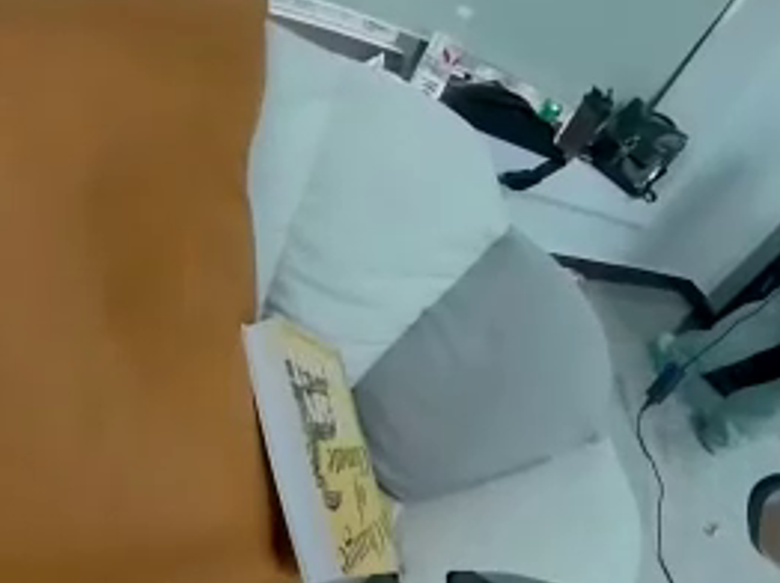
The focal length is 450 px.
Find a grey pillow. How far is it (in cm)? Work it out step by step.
Pixel: (495, 385)
Edge pixels: (416, 321), (553, 457)
Apparent size = √((553 − 416)² + (457 − 321)²) = 193 px
Actual size ≈ 21.2 cm
Distance = focal length × actual size / apparent size = 450 × 21.2 / 193 = 49.4 cm
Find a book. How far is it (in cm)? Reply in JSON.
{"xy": [337, 513], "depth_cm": 32.1}
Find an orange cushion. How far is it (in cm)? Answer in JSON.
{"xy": [19, 242], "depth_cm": 17.8}
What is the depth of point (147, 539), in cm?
22.5
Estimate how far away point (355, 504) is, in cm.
36.8
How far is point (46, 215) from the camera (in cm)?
18.7
